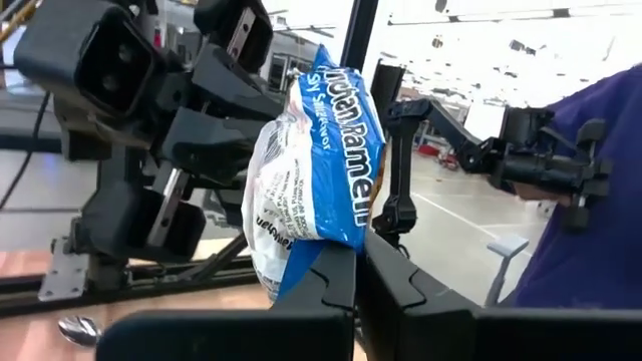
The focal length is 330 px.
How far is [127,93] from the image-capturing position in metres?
0.181

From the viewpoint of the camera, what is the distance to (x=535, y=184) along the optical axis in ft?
1.804

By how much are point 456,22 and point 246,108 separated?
187.59 inches

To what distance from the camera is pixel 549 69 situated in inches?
154.06

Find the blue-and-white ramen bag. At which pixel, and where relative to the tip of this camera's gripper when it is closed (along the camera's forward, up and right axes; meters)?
(319, 174), offset (-0.014, 0.022, -0.011)

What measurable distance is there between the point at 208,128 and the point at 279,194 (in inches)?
3.77

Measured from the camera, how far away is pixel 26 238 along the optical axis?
1996mm

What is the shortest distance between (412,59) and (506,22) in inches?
45.90

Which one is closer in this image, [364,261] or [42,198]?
[364,261]

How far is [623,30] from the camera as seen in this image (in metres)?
3.522

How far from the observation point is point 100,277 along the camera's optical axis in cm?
50.3

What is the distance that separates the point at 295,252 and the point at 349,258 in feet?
0.068

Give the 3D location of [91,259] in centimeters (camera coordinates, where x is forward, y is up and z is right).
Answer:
(50.2, -11.8, -36.2)

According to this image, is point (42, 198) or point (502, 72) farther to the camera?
point (502, 72)

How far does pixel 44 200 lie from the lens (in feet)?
7.989

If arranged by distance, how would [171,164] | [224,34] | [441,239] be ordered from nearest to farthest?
1. [171,164]
2. [224,34]
3. [441,239]

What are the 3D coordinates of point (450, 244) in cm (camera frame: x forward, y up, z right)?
(317.7, -59.4, 124.7)

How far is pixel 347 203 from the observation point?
92 millimetres
